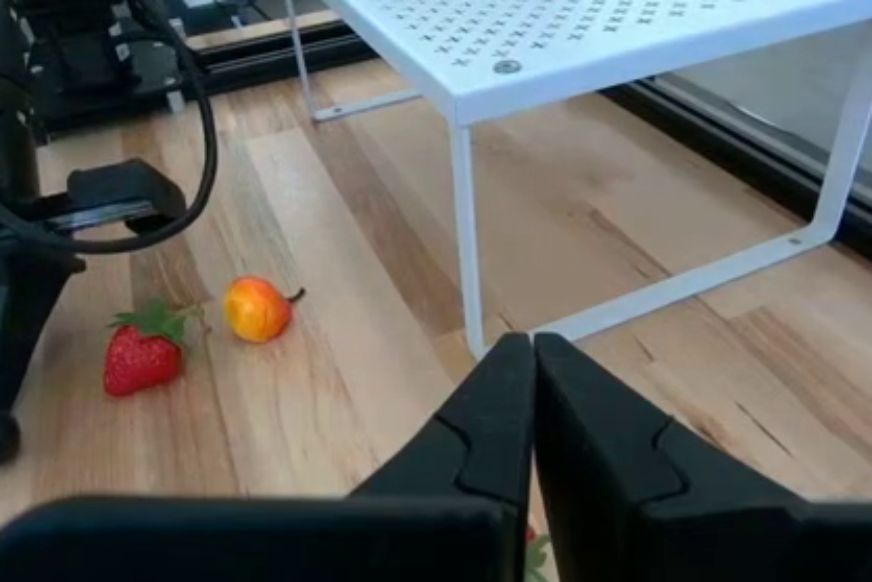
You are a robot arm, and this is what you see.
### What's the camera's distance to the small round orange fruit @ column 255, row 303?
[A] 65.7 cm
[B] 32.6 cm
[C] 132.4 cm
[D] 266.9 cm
[B]

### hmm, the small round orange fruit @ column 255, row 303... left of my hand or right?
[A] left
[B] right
[A]

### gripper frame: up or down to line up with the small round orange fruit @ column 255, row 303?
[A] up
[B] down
[B]

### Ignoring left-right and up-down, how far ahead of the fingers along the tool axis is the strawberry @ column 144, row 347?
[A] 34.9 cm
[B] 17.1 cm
[B]

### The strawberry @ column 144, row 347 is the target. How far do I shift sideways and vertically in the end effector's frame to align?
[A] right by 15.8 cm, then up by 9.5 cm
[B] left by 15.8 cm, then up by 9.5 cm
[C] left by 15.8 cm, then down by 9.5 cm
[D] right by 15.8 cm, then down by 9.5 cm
[C]

